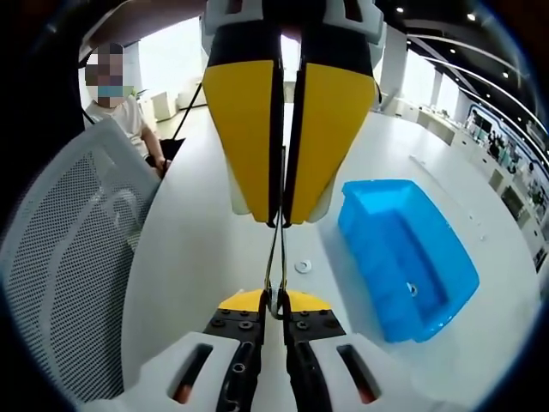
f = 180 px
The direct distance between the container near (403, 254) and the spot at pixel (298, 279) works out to 0.13 m.
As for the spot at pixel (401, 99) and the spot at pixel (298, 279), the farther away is the spot at pixel (401, 99).
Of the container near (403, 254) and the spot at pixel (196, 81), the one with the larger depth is the spot at pixel (196, 81).
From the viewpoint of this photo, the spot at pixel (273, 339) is 0.12 m away.
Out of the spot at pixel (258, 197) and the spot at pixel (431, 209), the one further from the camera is the spot at pixel (431, 209).
